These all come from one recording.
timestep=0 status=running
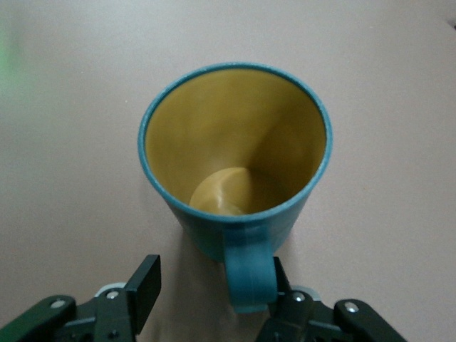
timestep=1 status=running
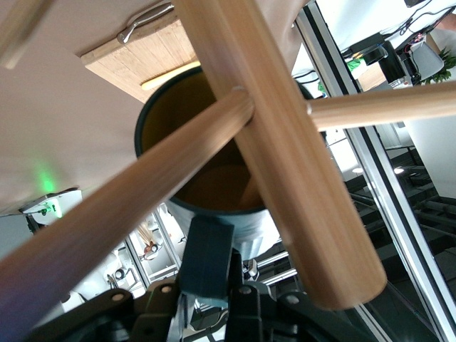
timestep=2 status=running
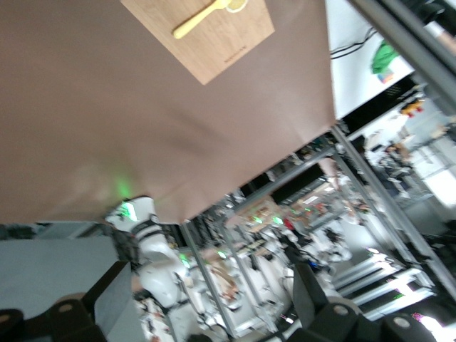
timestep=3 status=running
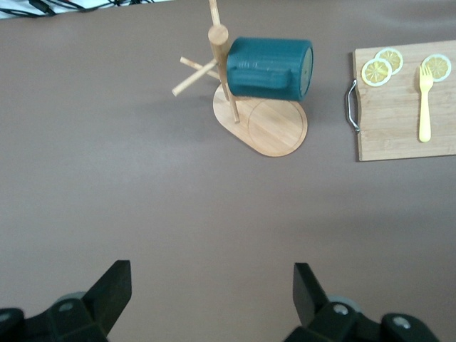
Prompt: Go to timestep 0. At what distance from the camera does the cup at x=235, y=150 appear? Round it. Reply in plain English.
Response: The depth is 19 centimetres.

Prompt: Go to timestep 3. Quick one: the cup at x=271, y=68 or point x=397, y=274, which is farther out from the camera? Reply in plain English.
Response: Probably point x=397, y=274.

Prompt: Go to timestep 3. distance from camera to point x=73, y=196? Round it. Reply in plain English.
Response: It's roughly 64 centimetres from the lens.

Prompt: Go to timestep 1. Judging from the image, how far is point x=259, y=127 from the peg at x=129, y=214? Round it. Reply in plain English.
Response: Straight line: 4 centimetres.

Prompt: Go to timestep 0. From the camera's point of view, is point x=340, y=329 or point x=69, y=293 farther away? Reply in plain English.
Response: Probably point x=69, y=293.

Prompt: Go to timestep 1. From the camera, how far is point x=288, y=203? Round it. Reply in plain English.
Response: Maybe 8 centimetres.

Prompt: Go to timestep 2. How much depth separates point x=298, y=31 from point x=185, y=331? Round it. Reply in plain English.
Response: Looks like 23 centimetres.

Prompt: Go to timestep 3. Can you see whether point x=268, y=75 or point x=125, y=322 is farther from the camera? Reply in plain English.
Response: Point x=125, y=322 is farther.

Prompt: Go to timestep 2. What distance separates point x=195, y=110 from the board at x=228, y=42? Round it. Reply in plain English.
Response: Around 26 centimetres.

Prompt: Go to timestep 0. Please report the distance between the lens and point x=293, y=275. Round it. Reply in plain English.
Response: I'd say 18 centimetres.

